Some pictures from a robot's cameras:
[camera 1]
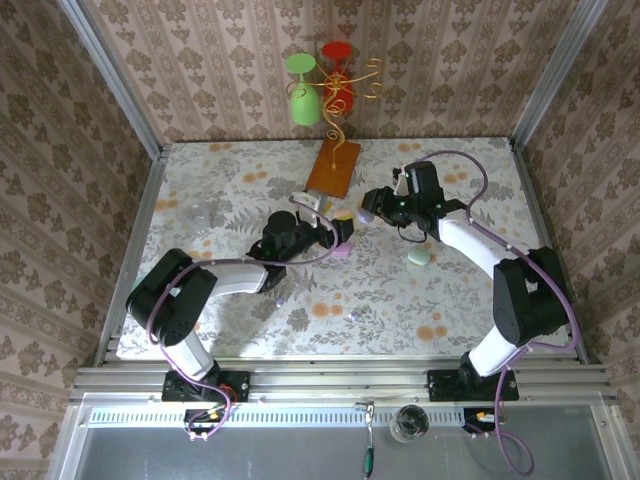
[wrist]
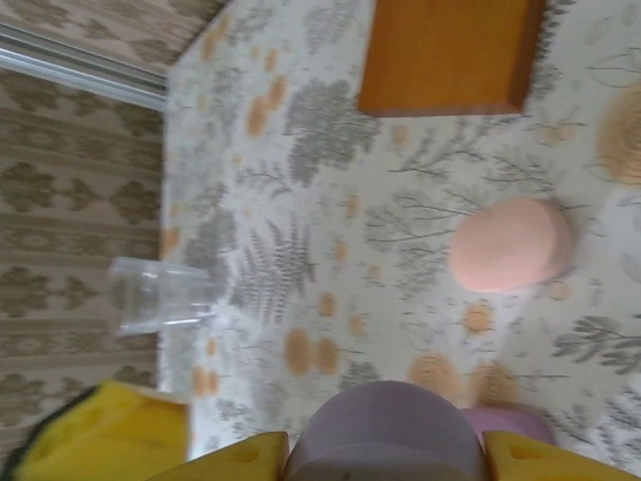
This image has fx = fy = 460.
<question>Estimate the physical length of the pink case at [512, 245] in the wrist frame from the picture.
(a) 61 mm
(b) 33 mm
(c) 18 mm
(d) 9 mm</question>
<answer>(a)</answer>
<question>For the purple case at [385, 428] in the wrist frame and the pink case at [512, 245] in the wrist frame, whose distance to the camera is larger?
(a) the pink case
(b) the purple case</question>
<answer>(a)</answer>
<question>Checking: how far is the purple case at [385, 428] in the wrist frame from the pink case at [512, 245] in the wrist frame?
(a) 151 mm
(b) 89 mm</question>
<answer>(a)</answer>
